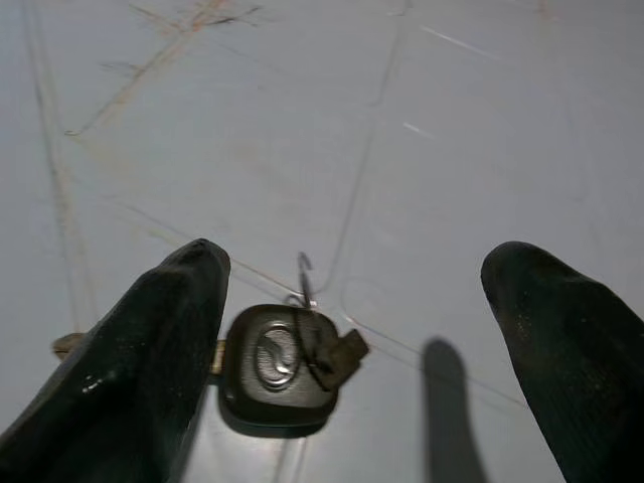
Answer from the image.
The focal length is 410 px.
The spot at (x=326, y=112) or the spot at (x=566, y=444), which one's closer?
spot at (x=566, y=444)
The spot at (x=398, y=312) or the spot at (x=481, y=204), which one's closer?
spot at (x=398, y=312)
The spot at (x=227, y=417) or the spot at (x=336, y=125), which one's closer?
spot at (x=227, y=417)
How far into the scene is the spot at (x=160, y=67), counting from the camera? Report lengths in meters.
0.193
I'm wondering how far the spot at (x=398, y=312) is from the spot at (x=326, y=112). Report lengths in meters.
0.107
